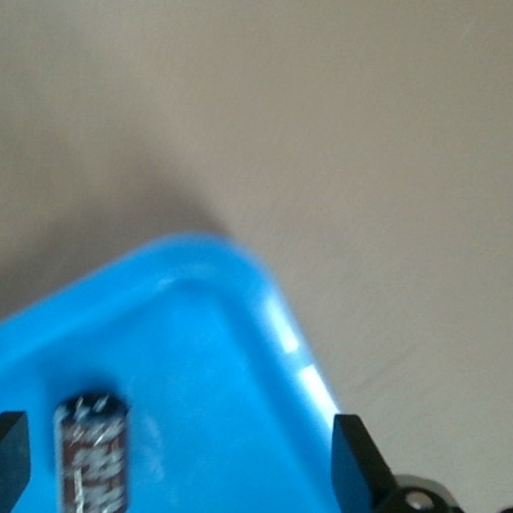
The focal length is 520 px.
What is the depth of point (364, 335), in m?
0.23
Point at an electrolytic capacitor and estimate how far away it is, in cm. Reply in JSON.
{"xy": [93, 475], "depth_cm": 19.4}
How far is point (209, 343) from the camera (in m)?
0.22
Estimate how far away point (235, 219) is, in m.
0.22
